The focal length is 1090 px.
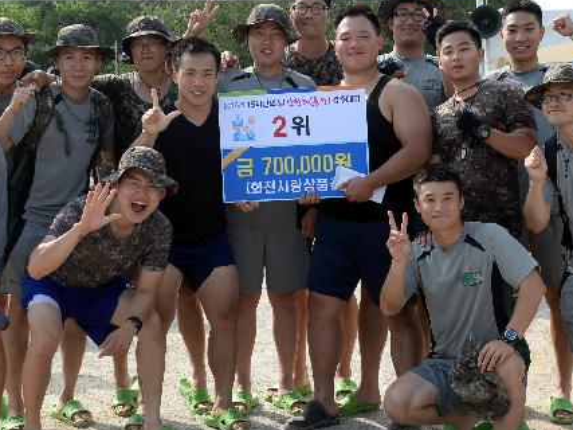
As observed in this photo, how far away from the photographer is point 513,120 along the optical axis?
18.0 ft

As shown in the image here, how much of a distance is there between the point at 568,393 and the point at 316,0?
2572mm

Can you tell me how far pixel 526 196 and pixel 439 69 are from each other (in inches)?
44.4

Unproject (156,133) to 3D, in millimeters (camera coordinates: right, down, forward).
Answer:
(-658, -411, 5507)

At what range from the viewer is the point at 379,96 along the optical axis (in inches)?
221

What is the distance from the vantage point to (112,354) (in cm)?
528

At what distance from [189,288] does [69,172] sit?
93 cm

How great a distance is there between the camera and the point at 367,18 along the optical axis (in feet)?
18.2

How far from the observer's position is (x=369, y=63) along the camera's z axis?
18.3ft

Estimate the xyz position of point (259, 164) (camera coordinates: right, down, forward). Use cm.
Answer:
(-14, -26, 568)

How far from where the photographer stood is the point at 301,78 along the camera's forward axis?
233 inches

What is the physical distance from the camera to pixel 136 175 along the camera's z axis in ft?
16.9

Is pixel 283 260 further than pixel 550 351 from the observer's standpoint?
No

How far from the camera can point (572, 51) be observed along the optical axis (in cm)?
1595

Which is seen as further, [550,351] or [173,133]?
[550,351]

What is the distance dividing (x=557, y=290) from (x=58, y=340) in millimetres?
2631

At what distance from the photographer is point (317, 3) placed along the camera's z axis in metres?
6.04

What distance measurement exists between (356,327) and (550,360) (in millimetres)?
1373

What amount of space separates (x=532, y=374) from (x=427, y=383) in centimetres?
214

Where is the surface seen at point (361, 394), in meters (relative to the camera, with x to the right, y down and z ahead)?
(0.41, 0.98, 6.03)

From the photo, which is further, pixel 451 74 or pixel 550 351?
pixel 550 351
